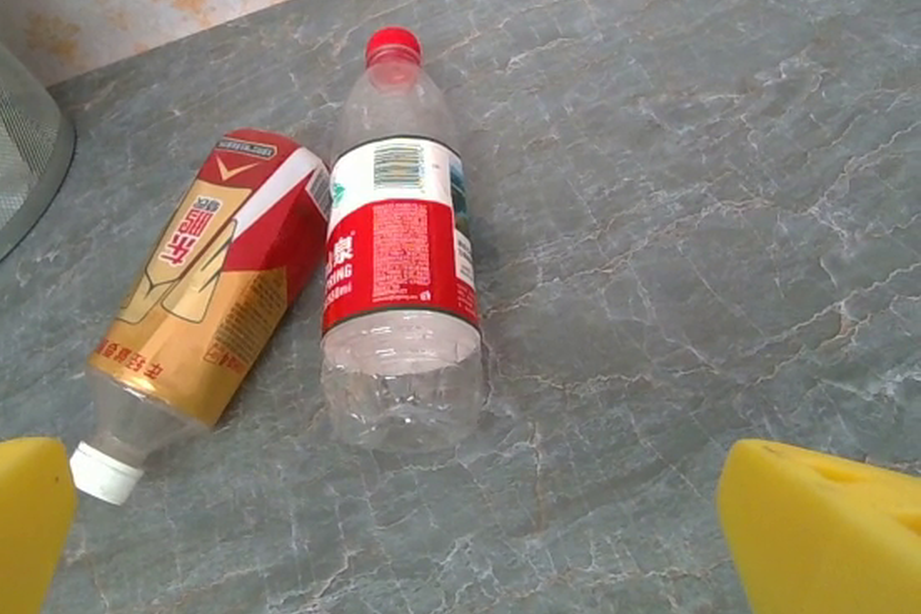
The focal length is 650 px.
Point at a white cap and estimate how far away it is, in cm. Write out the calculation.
Position in the image: (105, 474)
Opposite edges: (92, 493), (110, 456)
Size in pixels = sqrt((110 - 92)^2 + (493 - 456)^2) = 41 px
True size: about 1.6 cm
Depth = focal length * true size / size in pixels = 650 * 1.6 / 41 = 25.4 cm
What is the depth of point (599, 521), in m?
0.230
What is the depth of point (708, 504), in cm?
22.1
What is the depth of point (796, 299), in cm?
24.8
